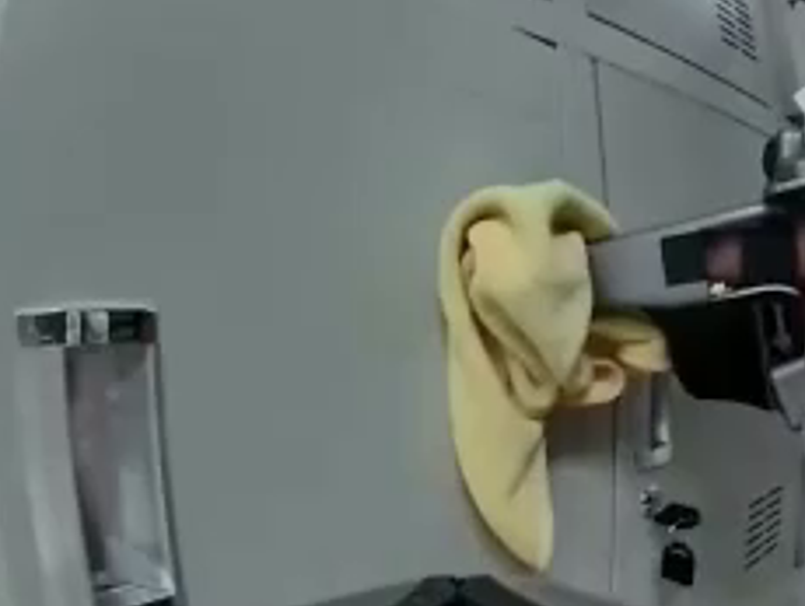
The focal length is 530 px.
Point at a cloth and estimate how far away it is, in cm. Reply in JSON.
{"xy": [530, 348], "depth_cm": 20.8}
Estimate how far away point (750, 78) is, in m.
0.42
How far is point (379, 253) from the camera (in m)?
0.21
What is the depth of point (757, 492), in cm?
40.0
